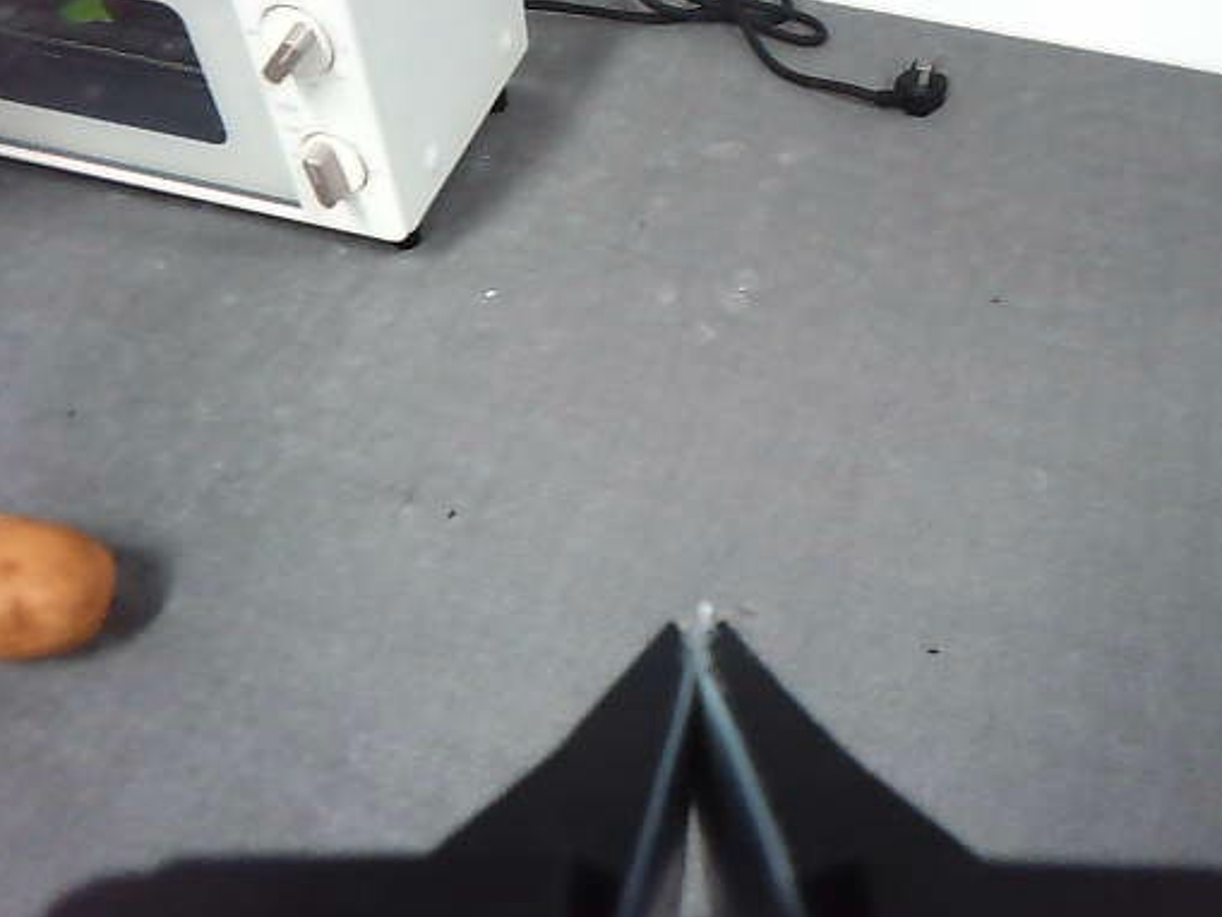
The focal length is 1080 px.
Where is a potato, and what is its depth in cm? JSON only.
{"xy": [13, 586], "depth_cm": 46.0}
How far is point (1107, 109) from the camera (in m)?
0.788
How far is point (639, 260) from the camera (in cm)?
67.2
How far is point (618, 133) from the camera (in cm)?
74.5
